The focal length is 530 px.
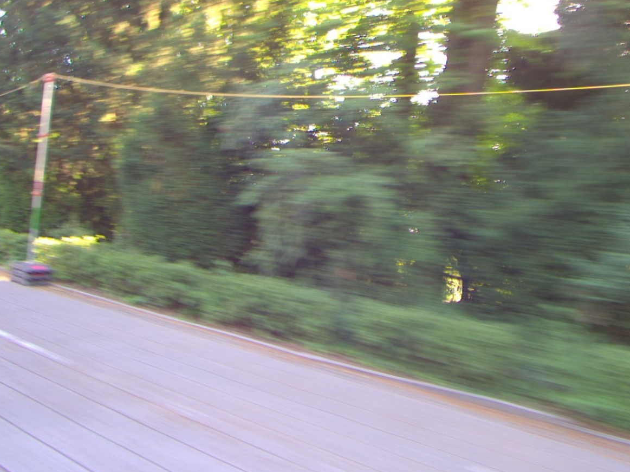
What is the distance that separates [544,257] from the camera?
20.5 feet

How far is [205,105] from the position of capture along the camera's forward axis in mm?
8882

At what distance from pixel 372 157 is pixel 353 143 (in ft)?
1.23

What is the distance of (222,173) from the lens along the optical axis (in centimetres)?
912

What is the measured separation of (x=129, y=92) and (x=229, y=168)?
2.62m

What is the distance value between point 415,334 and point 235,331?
268 centimetres

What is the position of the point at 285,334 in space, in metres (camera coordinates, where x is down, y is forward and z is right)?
(1.25, 6.97, -0.38)

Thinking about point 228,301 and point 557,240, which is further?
point 228,301

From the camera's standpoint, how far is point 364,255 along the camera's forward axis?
22.4 feet

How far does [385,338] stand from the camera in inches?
224

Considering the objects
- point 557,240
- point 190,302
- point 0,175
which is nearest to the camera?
point 557,240

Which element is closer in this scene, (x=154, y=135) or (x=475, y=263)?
(x=475, y=263)

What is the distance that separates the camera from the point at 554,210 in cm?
634

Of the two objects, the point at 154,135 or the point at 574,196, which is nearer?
the point at 574,196

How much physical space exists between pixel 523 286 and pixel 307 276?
10.4ft

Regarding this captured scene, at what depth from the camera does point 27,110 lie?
12.6 meters

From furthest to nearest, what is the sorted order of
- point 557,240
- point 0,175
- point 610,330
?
point 0,175
point 557,240
point 610,330

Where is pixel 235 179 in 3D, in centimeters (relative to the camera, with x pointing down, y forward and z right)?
(-90, 911, -132)

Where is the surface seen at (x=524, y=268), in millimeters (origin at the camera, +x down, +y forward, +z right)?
(379, 6364, 2564)

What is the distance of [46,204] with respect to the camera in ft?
43.3

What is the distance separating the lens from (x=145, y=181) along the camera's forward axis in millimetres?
9769

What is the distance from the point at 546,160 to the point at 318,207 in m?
3.11

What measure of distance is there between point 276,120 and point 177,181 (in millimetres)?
2158
